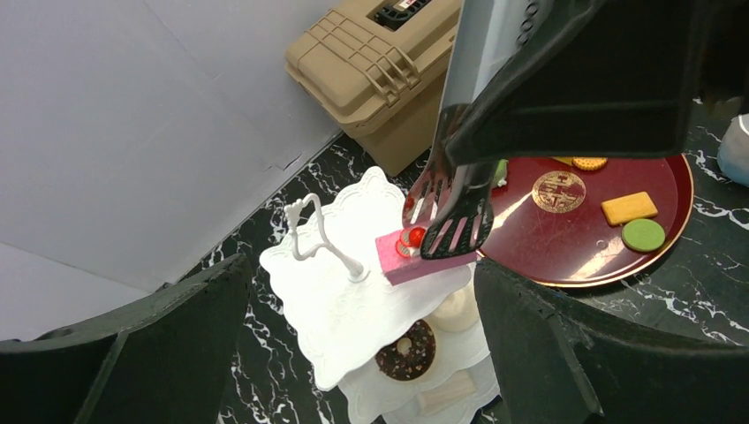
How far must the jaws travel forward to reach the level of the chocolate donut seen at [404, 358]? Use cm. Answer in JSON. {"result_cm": 5}
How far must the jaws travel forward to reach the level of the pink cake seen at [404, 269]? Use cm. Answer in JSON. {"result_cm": 6}
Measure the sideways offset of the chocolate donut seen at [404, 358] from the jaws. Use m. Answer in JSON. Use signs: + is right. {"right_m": 0.04}
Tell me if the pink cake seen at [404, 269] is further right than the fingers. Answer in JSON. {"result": true}
